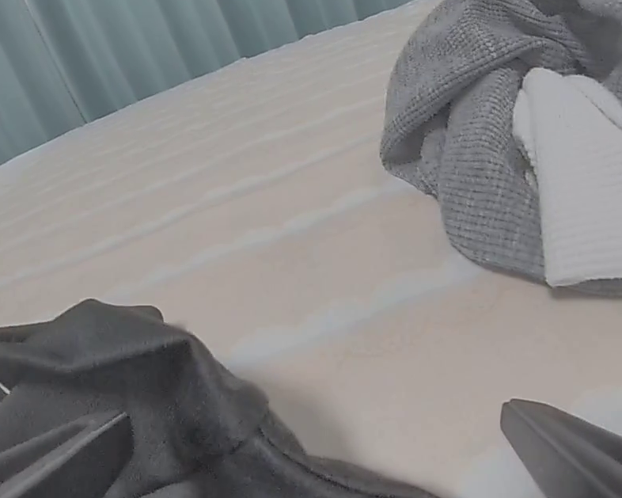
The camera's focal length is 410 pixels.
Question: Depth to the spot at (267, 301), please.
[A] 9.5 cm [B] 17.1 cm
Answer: B

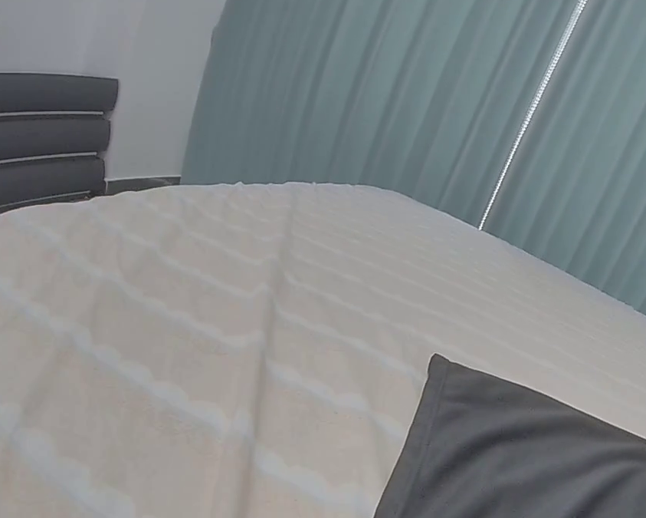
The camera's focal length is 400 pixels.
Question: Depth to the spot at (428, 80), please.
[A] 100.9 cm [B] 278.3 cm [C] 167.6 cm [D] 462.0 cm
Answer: C

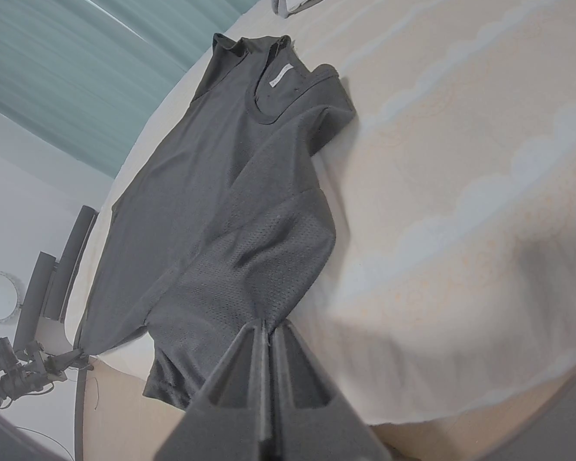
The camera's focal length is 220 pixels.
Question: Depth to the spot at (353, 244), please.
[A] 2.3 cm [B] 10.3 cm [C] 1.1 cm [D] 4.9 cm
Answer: B

